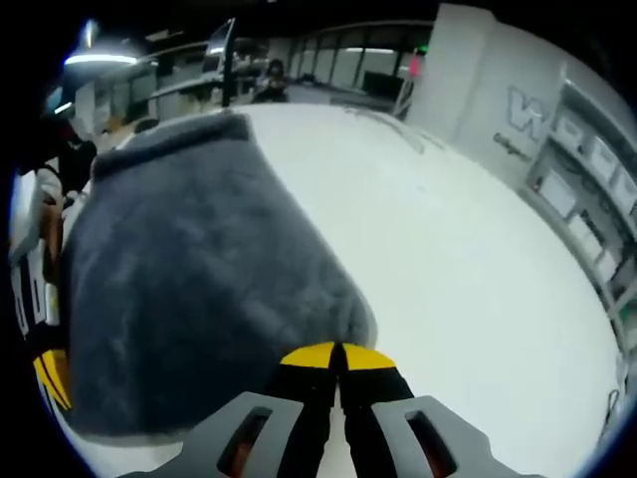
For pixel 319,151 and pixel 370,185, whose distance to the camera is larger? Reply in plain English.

Pixel 319,151 is more distant.

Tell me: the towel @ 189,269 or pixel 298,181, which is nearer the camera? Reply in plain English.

The towel @ 189,269, I think.

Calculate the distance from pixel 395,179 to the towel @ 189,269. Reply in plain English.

Just about 304 mm.

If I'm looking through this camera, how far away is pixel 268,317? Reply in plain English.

The depth is 125 mm.

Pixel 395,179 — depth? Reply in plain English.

315 mm or so.

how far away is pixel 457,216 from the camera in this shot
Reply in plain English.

About 278 mm from the camera.

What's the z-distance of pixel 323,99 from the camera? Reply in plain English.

Around 1890 mm.

